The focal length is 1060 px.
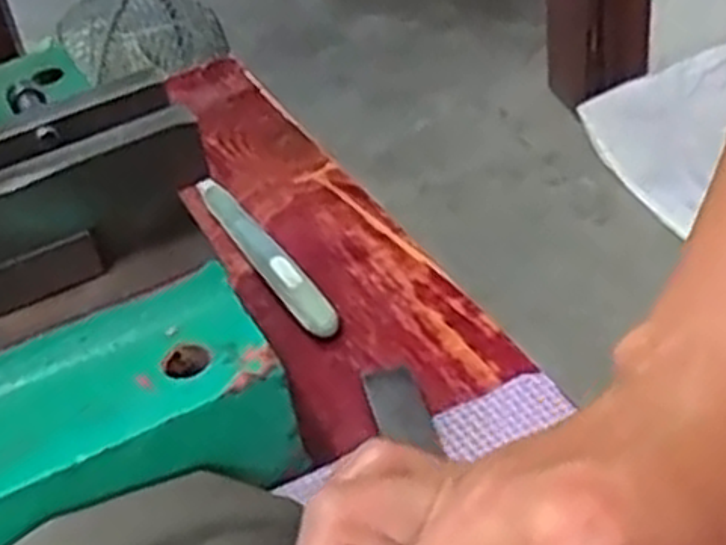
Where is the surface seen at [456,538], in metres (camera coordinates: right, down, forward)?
(0.021, 0.061, 0.242)

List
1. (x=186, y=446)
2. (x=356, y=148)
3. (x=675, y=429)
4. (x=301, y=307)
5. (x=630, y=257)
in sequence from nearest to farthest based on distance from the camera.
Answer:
(x=675, y=429), (x=186, y=446), (x=301, y=307), (x=630, y=257), (x=356, y=148)

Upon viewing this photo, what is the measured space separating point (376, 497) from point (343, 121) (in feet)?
5.481

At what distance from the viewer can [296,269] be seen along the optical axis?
0.424 metres

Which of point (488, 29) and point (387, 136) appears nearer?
point (387, 136)

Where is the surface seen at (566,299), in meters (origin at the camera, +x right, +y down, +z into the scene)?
(0.274, 0.037, 1.434)

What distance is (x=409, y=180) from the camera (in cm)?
172.7

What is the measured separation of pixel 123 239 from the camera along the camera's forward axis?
0.340 m

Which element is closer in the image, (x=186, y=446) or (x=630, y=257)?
(x=186, y=446)

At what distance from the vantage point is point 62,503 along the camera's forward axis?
0.306m

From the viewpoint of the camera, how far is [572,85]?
179.1cm

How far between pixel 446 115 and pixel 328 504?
5.506ft

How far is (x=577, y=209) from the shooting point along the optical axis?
5.206 feet

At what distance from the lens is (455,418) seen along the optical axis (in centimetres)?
35.7

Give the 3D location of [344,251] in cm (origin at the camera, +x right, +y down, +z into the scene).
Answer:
(-0.8, -0.9, 44.8)

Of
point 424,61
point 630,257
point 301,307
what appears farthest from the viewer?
point 424,61

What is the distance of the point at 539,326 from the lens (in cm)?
140.6

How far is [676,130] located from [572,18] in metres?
0.242

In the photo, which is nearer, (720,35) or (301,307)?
(301,307)

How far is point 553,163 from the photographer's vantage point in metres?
1.721

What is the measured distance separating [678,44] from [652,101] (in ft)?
0.304

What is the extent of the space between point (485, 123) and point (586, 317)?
58.5 cm

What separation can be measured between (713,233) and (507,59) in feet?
5.625
